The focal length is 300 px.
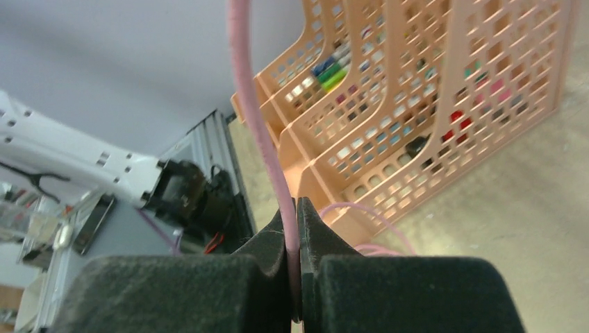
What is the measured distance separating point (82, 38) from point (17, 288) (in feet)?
6.920

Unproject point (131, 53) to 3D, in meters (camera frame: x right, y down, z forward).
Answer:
(-0.320, -0.225, 0.567)

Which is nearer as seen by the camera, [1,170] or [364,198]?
[364,198]

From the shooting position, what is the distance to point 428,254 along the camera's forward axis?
33.3 cm

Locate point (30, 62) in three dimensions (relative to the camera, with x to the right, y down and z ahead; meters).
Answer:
(-0.472, -0.192, 0.523)

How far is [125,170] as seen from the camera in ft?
1.244

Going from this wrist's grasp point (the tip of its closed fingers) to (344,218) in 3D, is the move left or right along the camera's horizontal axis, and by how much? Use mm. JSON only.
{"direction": "right", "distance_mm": 47}

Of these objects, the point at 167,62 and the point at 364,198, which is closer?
the point at 364,198

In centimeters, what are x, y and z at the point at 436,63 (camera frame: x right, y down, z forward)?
(14.9, -11.8, 32.8)

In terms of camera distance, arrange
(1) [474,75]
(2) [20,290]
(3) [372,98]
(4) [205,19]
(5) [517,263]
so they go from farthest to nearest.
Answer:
1. (2) [20,290]
2. (4) [205,19]
3. (3) [372,98]
4. (5) [517,263]
5. (1) [474,75]

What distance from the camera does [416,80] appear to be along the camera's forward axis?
1.118 ft

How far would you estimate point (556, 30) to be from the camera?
245mm

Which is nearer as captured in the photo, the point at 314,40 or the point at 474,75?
the point at 474,75

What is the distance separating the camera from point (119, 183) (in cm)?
37.2

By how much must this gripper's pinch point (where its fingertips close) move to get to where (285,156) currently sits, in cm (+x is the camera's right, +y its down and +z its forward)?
(-2.0, -3.7, 29.8)

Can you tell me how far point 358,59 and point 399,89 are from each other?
79 millimetres

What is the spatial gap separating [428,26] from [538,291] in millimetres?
271

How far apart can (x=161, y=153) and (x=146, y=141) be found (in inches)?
1.93

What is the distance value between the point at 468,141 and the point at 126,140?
2.274 feet

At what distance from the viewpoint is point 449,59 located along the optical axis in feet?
0.727

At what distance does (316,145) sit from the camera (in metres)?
0.454

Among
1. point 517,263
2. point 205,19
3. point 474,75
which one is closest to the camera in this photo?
point 474,75

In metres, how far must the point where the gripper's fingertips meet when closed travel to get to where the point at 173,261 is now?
0.116

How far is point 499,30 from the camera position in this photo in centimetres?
23.1

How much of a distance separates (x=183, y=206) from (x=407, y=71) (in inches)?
12.85

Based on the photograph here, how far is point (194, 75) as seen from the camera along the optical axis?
64.0 centimetres

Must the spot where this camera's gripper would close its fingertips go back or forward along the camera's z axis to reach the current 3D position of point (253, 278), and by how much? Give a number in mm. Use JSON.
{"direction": "back", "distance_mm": 113}
